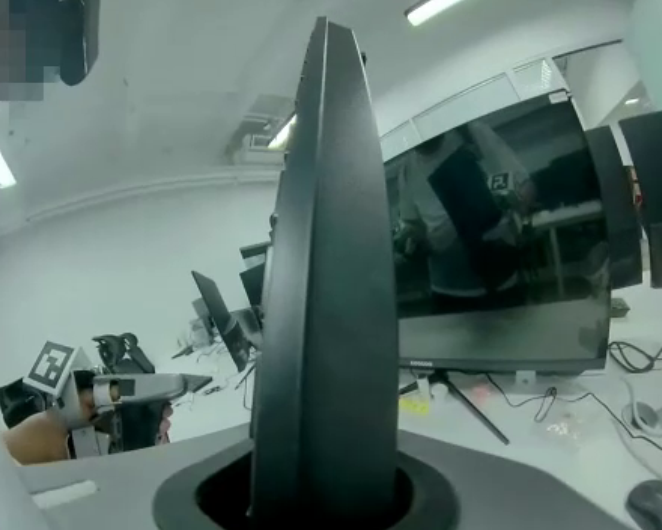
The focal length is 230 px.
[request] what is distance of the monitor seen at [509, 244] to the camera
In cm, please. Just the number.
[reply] 27.0
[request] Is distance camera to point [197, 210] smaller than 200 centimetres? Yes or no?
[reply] No.
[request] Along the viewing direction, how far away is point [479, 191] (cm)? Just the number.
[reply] 28.1
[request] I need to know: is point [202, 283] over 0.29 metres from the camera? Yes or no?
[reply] Yes.
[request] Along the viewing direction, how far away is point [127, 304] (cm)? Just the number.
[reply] 218.0
